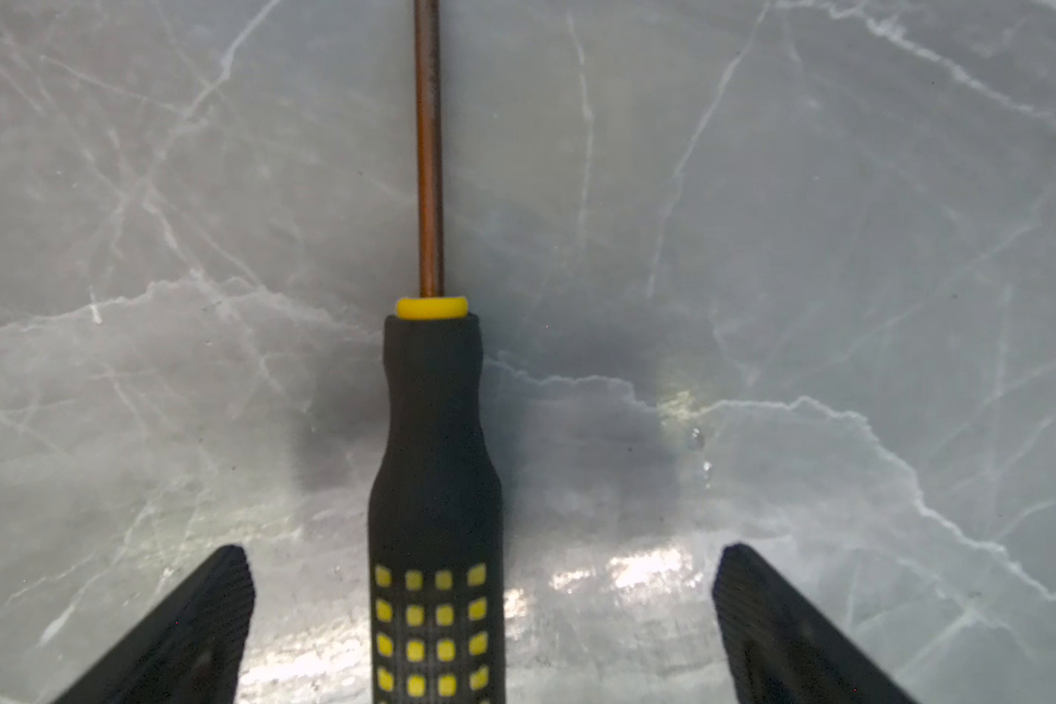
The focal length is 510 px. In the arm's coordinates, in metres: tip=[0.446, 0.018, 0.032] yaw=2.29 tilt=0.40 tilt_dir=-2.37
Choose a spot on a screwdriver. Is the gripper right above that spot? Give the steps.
Screwdriver: pixel (435, 507)
Spot straight below the gripper: (489, 573)
Offset right in the picture ≈ -0.010 m
Offset up in the picture ≈ 0.014 m
Picture right, in the arm's axes = (cos(yaw), sin(yaw)) = (cos(2.29), sin(2.29)) = (-0.659, 0.752)
Picture up, in the arm's axes = (-sin(yaw), cos(yaw)) = (-0.752, -0.659)
Move = offset right × picture right + offset up × picture up = -0.010 × (-0.659, 0.752) + 0.014 × (-0.752, -0.659) = (-0.004, -0.017) m
Target = tip + move = (0.446, 0.018) + (-0.004, -0.017) = (0.442, 0.001) m
Distance to move = √((-0.004)² + (-0.017)²) = 0.017 m
Lined up (within 0.02 m)? 0.017 < 0.02, so yes
